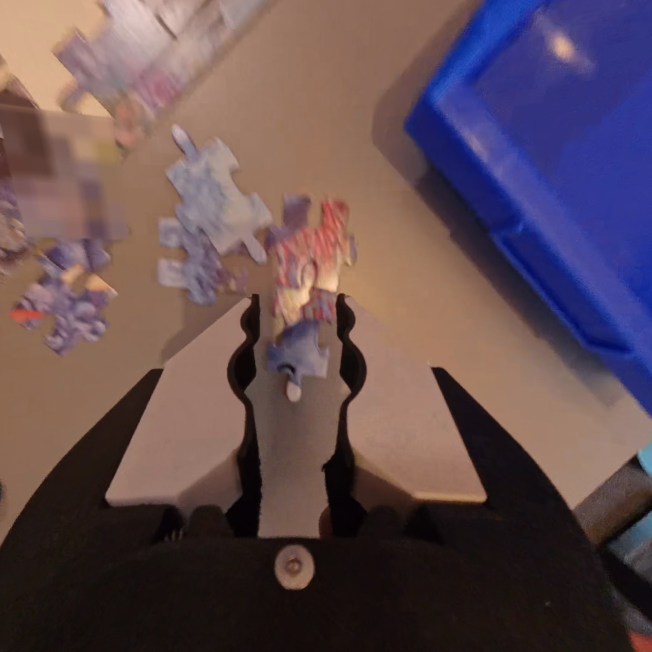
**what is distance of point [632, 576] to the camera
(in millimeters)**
Roughly 1084 millimeters.

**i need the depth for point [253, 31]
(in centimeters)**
I'd say 16 centimeters.

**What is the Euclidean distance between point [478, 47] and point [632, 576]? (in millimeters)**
Somewhere around 1536 millimeters.

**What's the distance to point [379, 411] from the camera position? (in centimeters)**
Somewhere near 8 centimeters.

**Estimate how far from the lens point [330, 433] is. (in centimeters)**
It's roughly 20 centimeters from the lens.

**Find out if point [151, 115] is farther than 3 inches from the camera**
yes

